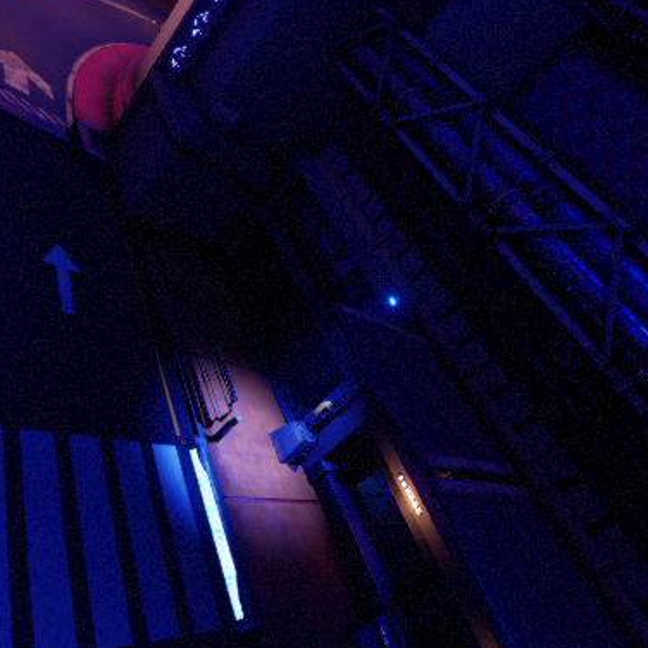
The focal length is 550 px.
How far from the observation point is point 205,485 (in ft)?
44.5

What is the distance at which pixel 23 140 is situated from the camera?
18.8 meters

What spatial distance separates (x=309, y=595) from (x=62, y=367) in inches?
324

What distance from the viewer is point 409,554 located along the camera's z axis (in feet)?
48.5

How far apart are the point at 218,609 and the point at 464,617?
568 cm

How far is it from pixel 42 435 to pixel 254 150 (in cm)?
1297

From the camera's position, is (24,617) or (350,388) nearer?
(24,617)

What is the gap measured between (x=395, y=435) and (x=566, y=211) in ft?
23.5

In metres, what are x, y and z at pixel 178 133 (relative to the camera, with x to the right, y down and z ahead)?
(-4.81, -6.21, 18.01)

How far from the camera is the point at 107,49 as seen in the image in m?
31.3

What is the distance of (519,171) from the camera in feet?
46.8

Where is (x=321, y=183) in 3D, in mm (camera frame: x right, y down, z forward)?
(-146, -4893, 19506)

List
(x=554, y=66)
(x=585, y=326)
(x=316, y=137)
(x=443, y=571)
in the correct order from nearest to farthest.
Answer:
(x=585, y=326), (x=443, y=571), (x=554, y=66), (x=316, y=137)

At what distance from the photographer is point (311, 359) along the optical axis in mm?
18740

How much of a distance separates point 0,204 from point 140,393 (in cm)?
710

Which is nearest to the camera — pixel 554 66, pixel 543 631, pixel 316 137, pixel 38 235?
pixel 543 631

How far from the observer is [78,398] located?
12759 mm

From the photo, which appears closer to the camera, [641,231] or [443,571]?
[443,571]

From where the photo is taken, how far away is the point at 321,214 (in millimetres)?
19912

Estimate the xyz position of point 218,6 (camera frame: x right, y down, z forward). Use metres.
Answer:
(-3.82, -11.26, 19.76)

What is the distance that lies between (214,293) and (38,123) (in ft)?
29.9

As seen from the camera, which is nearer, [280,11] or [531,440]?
[531,440]

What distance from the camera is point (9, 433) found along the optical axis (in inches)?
429
